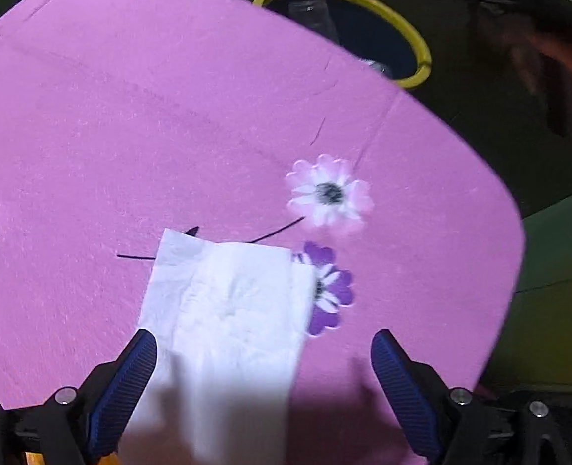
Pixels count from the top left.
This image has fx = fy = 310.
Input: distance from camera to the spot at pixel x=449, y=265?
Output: Roughly 177 millimeters from the viewpoint.
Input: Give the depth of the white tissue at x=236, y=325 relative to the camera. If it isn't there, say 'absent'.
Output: The camera is 142 millimeters from the white tissue at x=236, y=325.
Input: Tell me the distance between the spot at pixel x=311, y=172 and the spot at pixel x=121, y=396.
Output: About 148 millimeters, straight-line.
